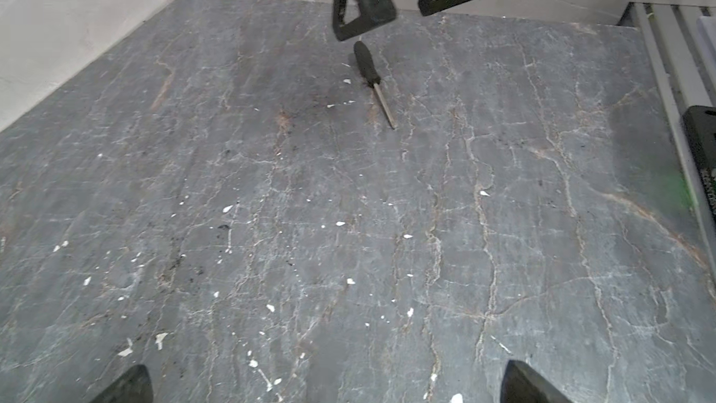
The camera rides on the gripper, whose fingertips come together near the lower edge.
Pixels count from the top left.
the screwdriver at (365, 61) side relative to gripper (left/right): Right
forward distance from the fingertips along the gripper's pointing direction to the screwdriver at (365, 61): 38 centimeters
